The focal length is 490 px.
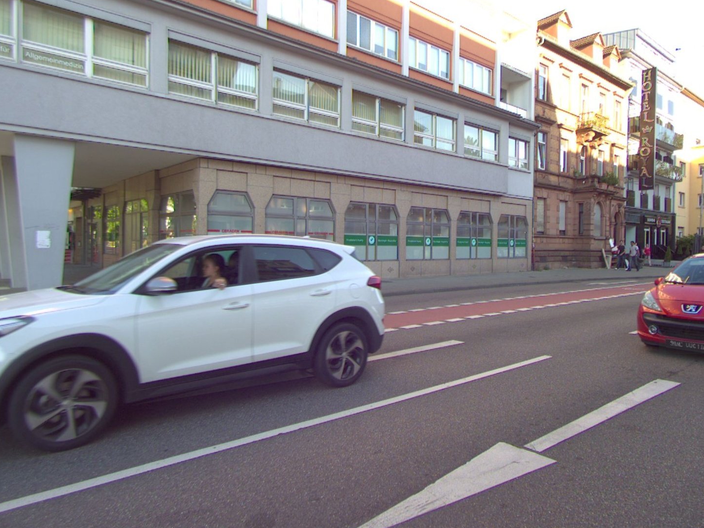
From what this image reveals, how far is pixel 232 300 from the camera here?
15.3 feet

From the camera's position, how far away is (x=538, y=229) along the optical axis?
2775 cm

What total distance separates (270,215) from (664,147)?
3790 cm

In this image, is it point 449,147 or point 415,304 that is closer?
point 415,304

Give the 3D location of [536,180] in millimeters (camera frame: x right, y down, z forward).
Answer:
(10490, -4575, 27146)

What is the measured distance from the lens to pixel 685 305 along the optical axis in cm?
677

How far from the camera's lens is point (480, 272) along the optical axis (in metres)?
23.9

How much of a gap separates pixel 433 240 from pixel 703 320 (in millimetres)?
15701

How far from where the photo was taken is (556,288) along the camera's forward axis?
18.1 m

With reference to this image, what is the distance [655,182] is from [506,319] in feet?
101

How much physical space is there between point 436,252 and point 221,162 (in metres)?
10.8

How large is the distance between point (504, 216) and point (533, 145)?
4300 millimetres

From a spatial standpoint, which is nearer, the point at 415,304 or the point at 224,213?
the point at 415,304

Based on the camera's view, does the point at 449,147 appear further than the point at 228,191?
Yes

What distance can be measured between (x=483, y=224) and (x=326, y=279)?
800 inches

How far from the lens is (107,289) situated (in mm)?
4689

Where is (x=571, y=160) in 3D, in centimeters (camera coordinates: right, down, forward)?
(1385, -628, 2990)

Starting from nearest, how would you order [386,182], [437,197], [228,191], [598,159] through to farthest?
1. [228,191]
2. [386,182]
3. [437,197]
4. [598,159]

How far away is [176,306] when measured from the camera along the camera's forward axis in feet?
14.3

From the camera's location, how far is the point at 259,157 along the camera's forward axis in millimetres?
15980

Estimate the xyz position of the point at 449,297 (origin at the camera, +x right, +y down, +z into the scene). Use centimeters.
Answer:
(299, 98, 1473)

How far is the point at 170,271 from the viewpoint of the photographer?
4298 mm

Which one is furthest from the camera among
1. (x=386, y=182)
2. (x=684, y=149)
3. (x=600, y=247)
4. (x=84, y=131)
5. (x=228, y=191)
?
(x=684, y=149)
